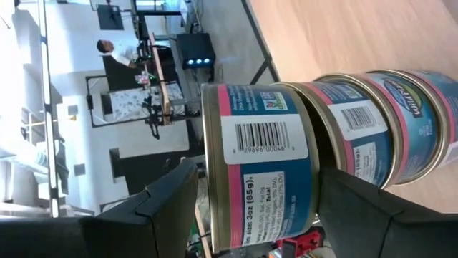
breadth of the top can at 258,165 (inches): 1.7
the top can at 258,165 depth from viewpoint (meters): 0.086
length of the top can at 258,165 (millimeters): 68
